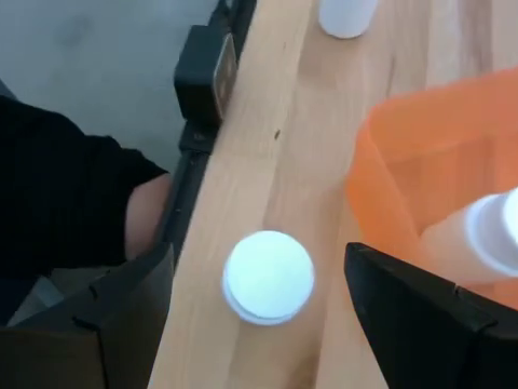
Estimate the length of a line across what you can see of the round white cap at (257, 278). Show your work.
True size ≈ 3.5 cm
Opposite edges: (223, 278), (313, 278)
Size in pixels = 313 - 223 = 90 px
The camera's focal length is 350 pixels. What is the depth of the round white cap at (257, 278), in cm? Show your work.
Depth = focal length * true size / size in pixels = 350 * 3.5 / 90 = 13.6 cm
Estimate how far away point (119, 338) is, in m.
0.067
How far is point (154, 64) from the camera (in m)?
1.296
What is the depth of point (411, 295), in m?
0.072
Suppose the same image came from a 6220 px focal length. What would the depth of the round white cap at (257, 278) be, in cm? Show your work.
Depth = focal length * true size / size in pixels = 6220 * 3.5 / 90 = 241.9 cm
